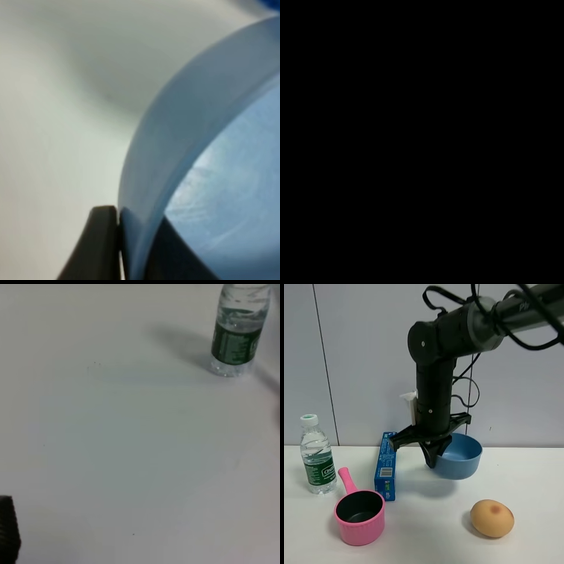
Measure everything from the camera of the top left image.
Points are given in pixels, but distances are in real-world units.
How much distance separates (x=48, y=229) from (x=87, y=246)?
0.157 meters

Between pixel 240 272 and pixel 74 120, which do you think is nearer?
pixel 240 272

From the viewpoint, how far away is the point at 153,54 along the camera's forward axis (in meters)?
0.222

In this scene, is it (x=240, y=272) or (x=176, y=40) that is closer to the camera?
(x=240, y=272)

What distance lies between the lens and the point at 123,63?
222 mm

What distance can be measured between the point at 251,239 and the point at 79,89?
0.370ft

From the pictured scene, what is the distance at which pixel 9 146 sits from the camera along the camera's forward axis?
0.742 ft

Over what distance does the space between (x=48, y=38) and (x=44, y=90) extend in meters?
0.025

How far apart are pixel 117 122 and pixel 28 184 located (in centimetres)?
5.7

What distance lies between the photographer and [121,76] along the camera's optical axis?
0.733 feet

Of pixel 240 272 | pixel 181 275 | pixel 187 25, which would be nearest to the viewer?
pixel 181 275

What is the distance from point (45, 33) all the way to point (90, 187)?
8.2cm

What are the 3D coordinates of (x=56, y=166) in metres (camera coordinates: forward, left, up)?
(0.232, 0.043, -0.014)

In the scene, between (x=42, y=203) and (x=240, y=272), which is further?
(x=42, y=203)

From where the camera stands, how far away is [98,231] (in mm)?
96

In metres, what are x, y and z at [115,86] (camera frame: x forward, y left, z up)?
(0.224, 0.012, 0.027)

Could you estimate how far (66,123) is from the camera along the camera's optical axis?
22.7cm

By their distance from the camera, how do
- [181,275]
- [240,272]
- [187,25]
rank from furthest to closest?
1. [187,25]
2. [240,272]
3. [181,275]

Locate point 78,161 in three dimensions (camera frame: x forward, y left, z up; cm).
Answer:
(23.3, 3.2, -1.1)

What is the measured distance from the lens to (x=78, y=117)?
0.743 ft

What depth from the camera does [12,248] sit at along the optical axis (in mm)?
240

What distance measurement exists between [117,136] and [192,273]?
6.12 inches

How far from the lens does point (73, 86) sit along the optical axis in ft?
0.729
